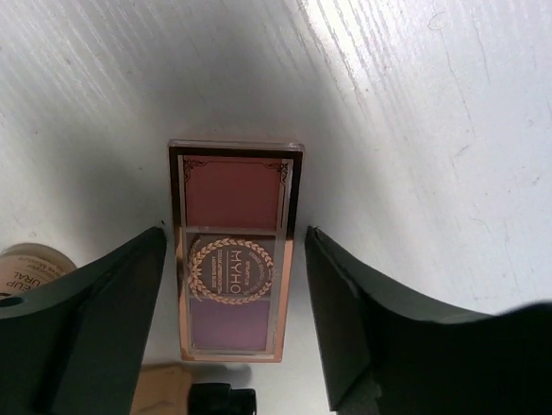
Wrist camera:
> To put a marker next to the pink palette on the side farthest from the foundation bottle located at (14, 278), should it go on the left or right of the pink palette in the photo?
Right
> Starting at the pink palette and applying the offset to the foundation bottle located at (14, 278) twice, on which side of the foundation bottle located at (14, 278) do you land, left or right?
Left
